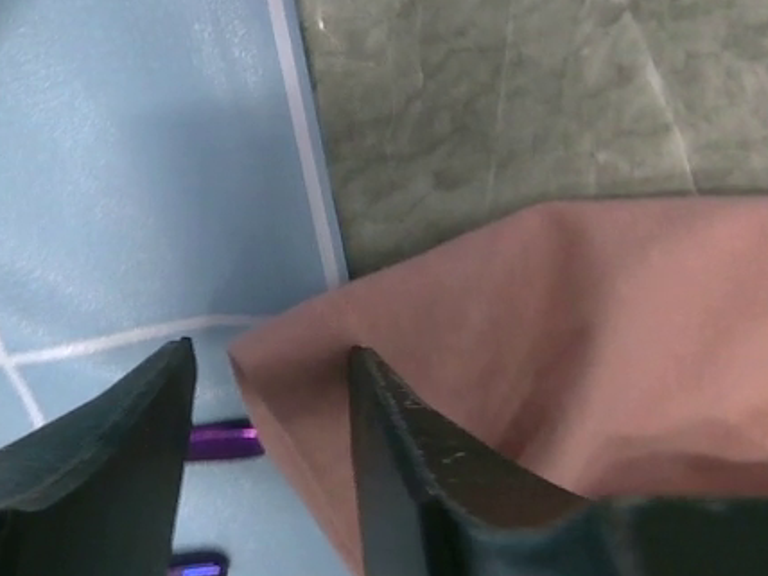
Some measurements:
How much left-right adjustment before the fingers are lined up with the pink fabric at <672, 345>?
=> 3.4 inches right.
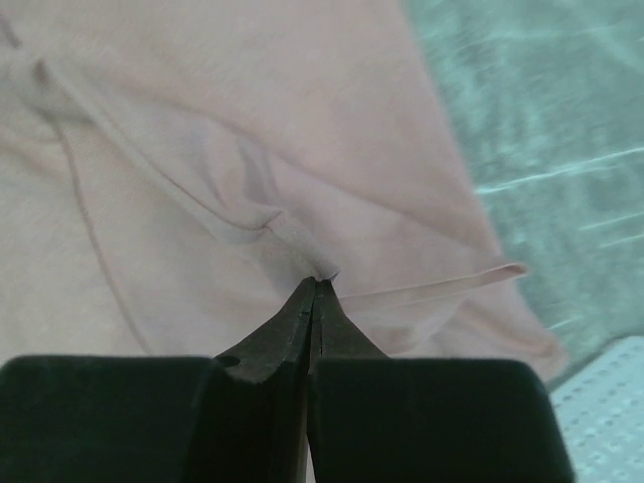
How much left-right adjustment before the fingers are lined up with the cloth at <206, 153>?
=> 1.8 inches left.
